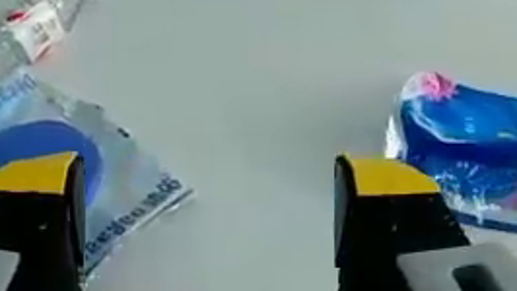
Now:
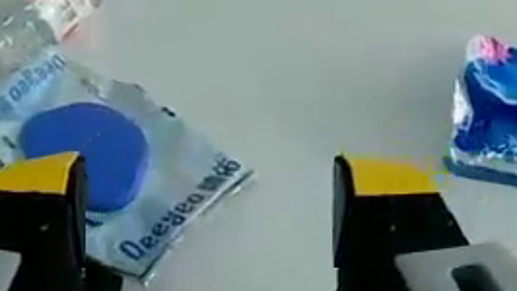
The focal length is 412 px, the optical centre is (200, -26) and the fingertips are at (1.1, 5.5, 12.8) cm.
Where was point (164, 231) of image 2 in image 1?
[106, 239]
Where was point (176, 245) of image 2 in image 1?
[115, 252]
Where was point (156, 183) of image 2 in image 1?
[106, 197]
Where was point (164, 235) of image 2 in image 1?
[105, 243]
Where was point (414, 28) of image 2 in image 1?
[363, 62]
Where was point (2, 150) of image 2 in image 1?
out of view
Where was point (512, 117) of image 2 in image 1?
[447, 154]
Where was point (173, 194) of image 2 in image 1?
[120, 208]
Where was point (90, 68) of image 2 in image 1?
[57, 89]
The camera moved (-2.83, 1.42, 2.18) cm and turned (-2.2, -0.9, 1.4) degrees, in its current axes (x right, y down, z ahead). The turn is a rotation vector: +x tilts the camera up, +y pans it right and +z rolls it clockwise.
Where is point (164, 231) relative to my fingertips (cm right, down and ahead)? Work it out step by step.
In image 1: (106, 239)
Lens distortion: too large to triangulate
Estimated depth ~ 18.2 cm
Right of the camera ~ -1.9 cm
Down from the camera ~ 13.3 cm
Offset = (right, down, depth) - fingertips = (-1.9, 13.3, 18.2) - (1.1, 5.5, 12.8) = (-3.0, 7.8, 5.4) cm
Would the fingertips close on that exact spot? no
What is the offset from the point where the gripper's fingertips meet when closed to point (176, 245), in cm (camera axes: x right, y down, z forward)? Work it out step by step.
In image 1: (115, 252)
Lens distortion: too large to triangulate
Estimated depth ~ 20.6 cm
Right of the camera ~ -1.4 cm
Down from the camera ~ 16.1 cm
Offset = (right, down, depth) - fingertips = (-1.4, 16.1, 20.6) - (1.1, 5.5, 12.8) = (-2.5, 10.6, 7.8) cm
Would the fingertips close on that exact spot? no
